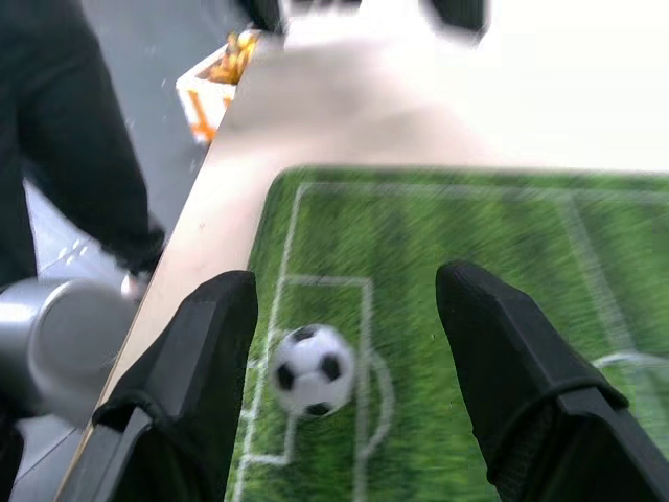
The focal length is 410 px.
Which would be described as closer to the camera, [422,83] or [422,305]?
[422,305]

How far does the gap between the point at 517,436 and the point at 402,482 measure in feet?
0.15

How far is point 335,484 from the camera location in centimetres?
10.2

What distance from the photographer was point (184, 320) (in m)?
0.07

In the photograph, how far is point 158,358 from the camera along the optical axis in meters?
0.06

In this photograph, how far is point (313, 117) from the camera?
0.21 m

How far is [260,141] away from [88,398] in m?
0.21

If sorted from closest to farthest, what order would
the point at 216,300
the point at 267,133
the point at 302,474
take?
the point at 216,300 → the point at 302,474 → the point at 267,133

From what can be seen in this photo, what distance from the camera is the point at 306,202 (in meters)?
0.17

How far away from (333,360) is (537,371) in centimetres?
5.0

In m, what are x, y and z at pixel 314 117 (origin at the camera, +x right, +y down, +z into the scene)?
(-0.008, -0.068, 0.210)

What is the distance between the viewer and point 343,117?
8.19 inches

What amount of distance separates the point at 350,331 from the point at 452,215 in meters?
0.06

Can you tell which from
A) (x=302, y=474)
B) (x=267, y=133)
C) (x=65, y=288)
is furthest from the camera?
(x=65, y=288)

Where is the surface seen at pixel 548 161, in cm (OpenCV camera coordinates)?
(9.5, -3.9, 17.7)

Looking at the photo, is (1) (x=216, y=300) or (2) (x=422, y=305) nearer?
(1) (x=216, y=300)

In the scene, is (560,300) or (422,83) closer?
(560,300)

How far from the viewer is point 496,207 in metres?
0.16

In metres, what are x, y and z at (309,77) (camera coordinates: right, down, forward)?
(-0.011, -0.100, 0.237)

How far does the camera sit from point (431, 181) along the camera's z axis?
0.559 ft

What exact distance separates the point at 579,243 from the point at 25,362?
299 millimetres

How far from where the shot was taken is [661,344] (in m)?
0.12

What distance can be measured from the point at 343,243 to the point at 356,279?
0.68 inches
